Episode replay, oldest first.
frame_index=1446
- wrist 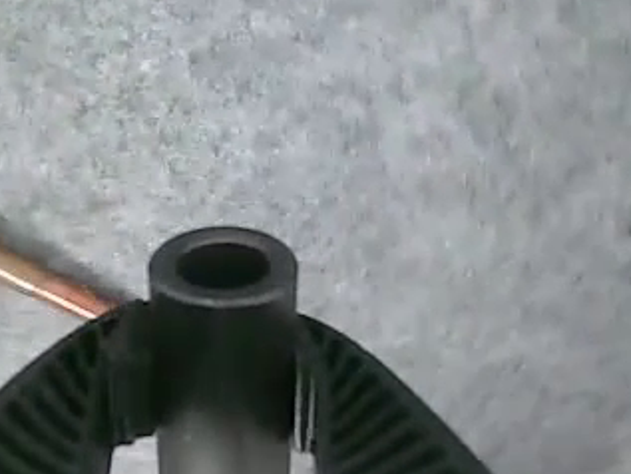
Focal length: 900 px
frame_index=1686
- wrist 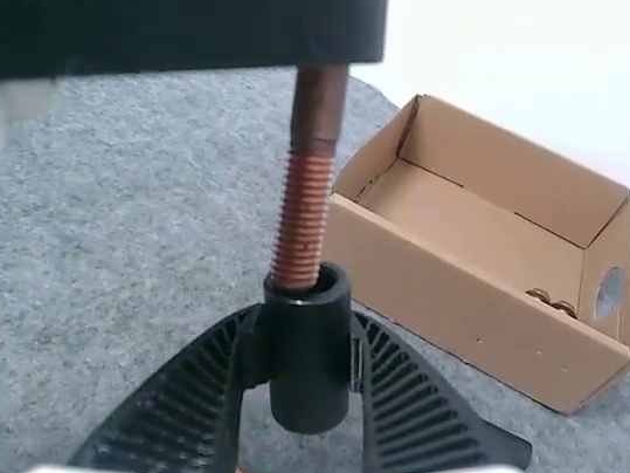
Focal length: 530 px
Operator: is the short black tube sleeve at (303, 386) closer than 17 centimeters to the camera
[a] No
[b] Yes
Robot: [b] Yes
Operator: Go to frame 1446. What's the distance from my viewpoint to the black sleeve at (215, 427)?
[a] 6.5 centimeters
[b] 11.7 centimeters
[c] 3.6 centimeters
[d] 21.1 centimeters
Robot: [b] 11.7 centimeters
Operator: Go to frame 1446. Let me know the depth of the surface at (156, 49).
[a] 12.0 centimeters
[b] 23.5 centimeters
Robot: [b] 23.5 centimeters
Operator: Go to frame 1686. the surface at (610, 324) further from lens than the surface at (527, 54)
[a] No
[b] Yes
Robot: [a] No
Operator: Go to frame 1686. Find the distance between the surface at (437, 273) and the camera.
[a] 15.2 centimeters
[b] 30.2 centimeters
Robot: [b] 30.2 centimeters
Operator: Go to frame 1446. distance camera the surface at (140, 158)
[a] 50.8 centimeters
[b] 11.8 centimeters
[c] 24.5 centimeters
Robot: [c] 24.5 centimeters
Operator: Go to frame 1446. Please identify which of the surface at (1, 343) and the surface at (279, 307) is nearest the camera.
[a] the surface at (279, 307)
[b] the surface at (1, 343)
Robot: [a] the surface at (279, 307)
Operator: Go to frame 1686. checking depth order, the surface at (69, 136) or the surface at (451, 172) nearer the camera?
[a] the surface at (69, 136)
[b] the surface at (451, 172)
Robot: [a] the surface at (69, 136)
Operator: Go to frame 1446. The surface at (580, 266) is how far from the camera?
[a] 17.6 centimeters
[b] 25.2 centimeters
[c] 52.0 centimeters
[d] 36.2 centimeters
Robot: [b] 25.2 centimeters
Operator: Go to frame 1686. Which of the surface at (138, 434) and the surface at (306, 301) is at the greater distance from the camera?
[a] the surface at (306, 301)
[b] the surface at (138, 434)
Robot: [a] the surface at (306, 301)
